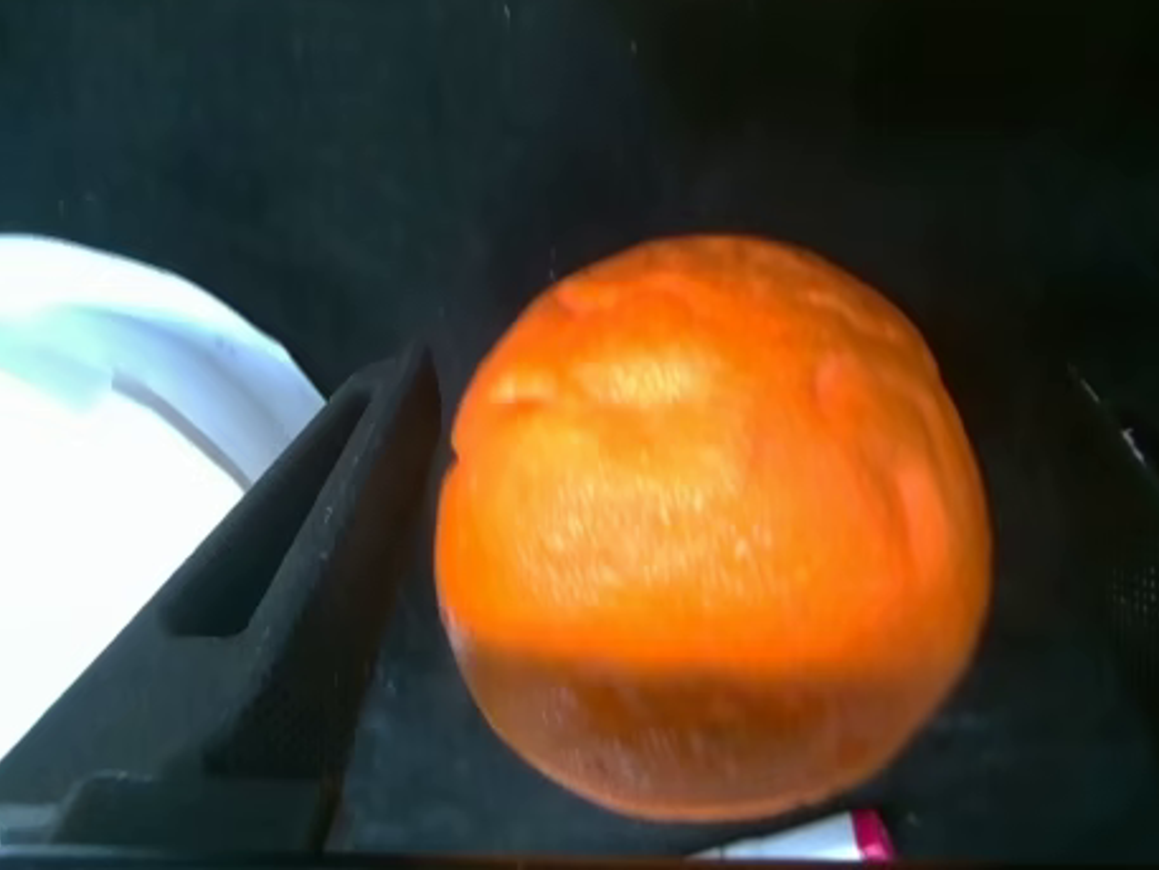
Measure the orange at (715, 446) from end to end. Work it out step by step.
Real span ≈ 6.7 cm
Opposite edges: (715, 237), (715, 820)
Apparent span = 820 - 237 = 583 px
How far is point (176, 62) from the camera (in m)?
0.125
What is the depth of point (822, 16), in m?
0.119
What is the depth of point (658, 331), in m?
0.084
